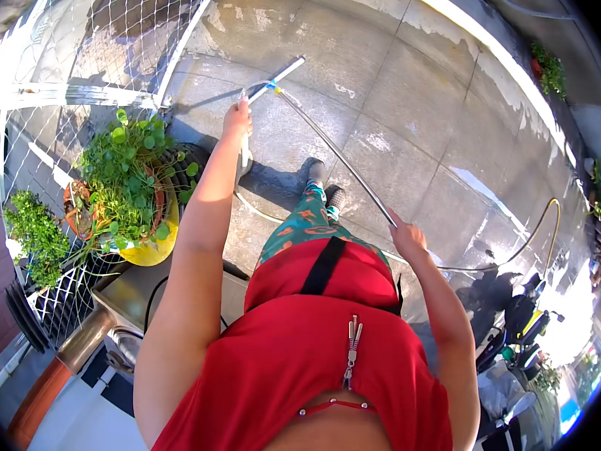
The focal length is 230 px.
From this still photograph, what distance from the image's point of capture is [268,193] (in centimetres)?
132.9

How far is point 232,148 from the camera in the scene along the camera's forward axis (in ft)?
1.34

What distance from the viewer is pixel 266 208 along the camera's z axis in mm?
1360

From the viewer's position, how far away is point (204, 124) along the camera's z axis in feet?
3.96

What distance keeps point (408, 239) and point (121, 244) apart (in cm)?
88.4

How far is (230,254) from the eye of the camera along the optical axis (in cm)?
148.0

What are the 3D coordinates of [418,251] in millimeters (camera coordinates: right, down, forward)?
(261, 59, 463)

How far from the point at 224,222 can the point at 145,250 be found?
765mm

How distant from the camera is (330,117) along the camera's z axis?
3.849ft

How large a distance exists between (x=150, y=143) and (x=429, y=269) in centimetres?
89.2

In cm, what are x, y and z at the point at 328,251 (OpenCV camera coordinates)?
(4.9, 4.5, 39.5)

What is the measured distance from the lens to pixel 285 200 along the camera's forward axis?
136.9cm

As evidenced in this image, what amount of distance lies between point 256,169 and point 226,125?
2.818ft

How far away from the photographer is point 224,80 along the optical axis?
1112mm

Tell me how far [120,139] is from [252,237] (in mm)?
969

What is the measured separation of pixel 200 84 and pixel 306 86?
0.65m

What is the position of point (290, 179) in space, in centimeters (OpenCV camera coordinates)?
(-5.6, -26.4, 130.3)

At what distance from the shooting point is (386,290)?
347 mm
